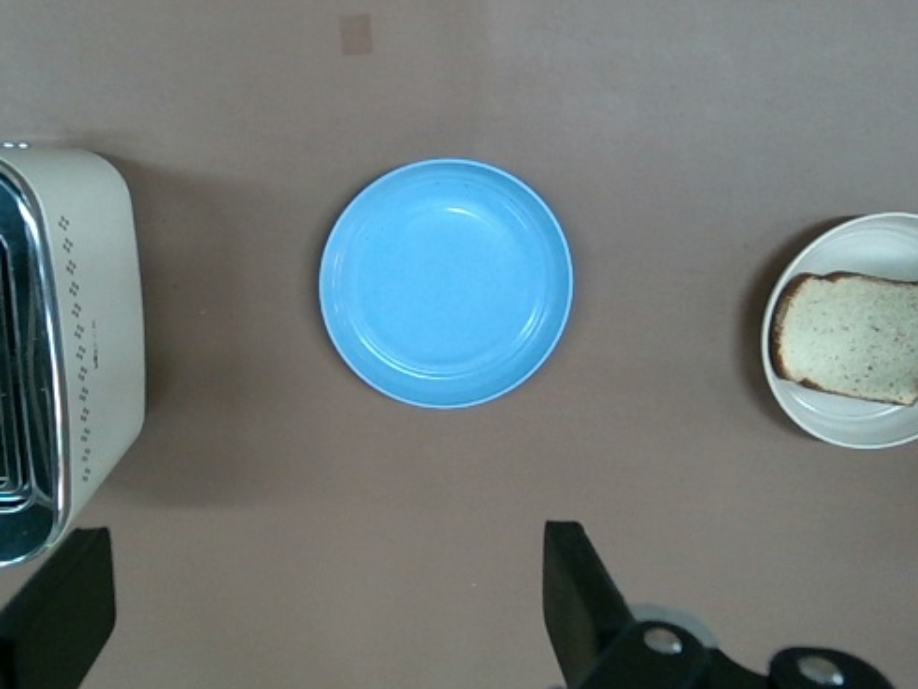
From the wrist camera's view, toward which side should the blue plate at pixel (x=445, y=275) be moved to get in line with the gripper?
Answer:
Left
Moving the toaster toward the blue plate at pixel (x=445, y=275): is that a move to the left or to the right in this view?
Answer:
Right
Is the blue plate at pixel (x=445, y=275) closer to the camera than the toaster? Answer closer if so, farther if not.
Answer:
Farther
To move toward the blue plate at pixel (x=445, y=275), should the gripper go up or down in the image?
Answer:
Up
